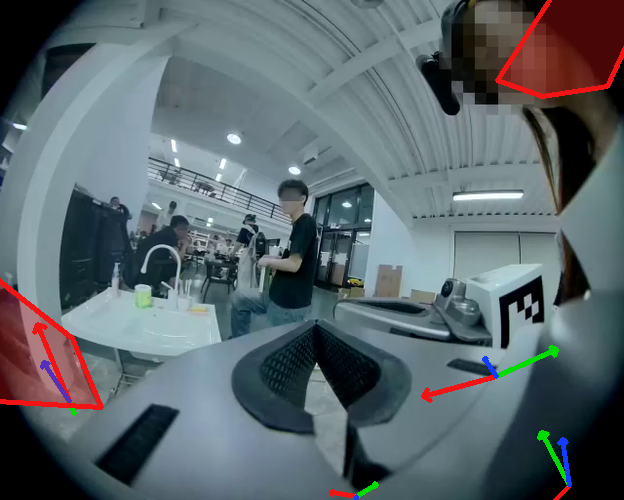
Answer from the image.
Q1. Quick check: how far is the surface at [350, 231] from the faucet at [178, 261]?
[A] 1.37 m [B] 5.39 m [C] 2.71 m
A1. B

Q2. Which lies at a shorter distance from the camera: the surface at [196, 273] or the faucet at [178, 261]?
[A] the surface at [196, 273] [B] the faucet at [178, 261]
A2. B

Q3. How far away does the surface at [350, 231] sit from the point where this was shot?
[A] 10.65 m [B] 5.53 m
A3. B

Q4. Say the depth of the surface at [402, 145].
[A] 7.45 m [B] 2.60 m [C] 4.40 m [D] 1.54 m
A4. D

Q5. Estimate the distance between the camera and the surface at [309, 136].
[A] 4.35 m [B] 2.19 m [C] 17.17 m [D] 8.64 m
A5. A

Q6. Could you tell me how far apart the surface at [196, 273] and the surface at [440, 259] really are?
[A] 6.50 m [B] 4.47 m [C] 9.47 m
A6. A

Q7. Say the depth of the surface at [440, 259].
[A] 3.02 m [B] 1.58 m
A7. A

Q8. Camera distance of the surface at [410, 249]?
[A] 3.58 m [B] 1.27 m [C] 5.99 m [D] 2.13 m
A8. A

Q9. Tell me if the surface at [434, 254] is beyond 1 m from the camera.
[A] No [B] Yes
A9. B

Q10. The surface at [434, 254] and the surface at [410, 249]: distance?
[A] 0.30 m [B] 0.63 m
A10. B

